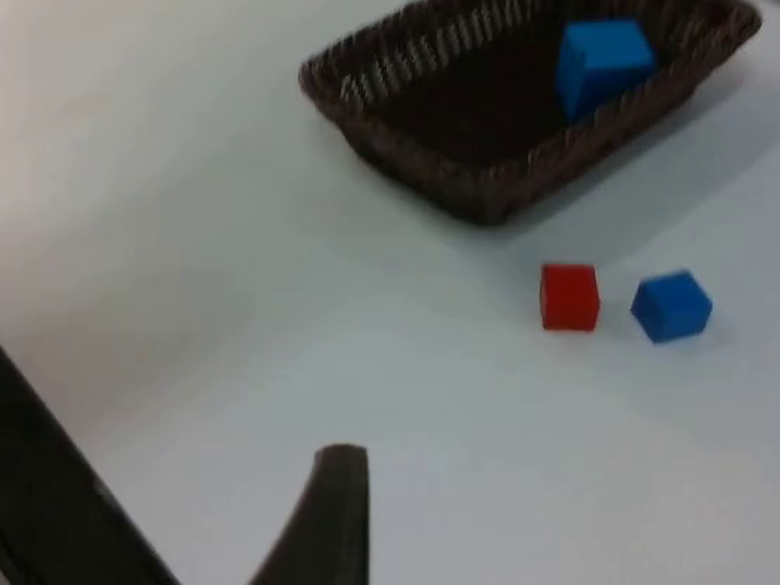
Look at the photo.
- Should a planner that only sees the right half of the picture be able to grasp the small blue cube seen at [607, 56]?
= yes
- At the same range, which of the basket seen at [439, 92] or the red block seen at [569, 296] would return more points to a depth camera?
= the basket
- Comparing the red block seen at [569, 296] with the basket seen at [439, 92], is it an error to call the red block seen at [569, 296] the smaller one?
= no
- From the point of view of a person staring straight into this camera, is the small blue cube seen at [607, 56] toward their left or right?
= left
